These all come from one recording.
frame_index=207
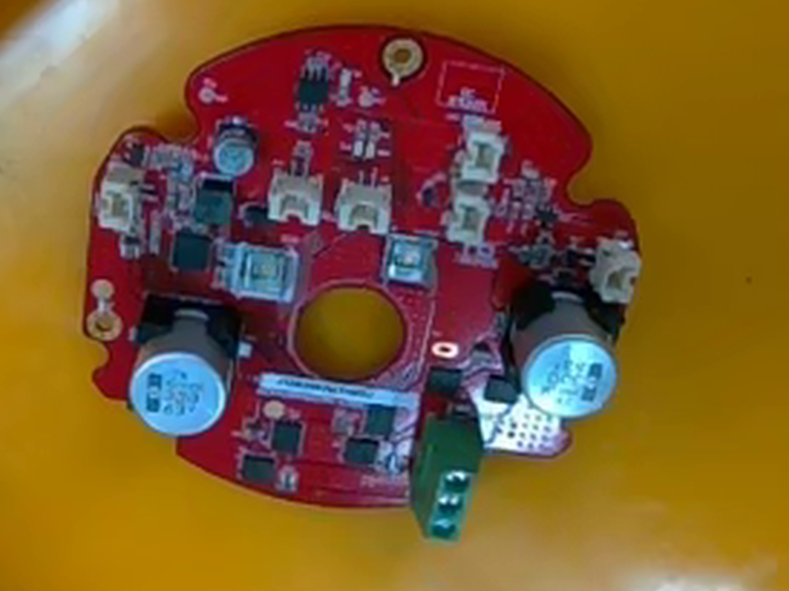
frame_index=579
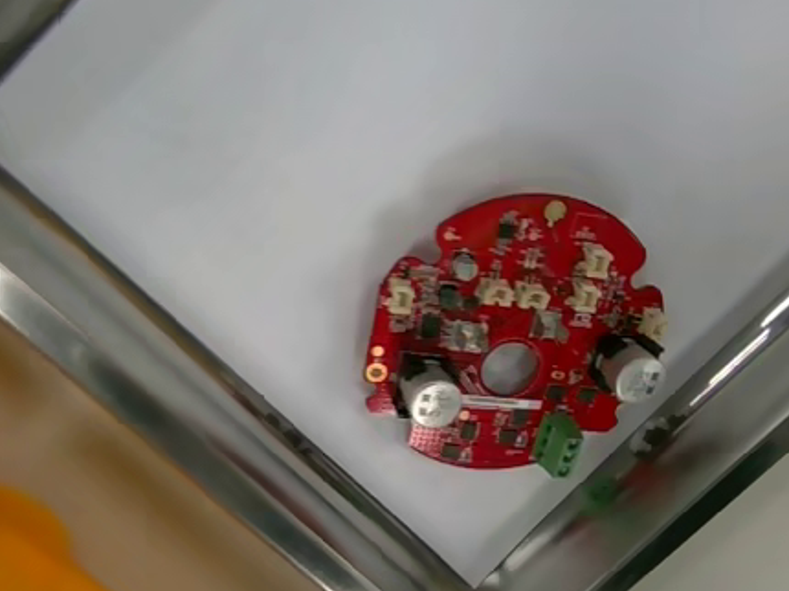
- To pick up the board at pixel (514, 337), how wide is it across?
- I'd estimate 0.089 m.
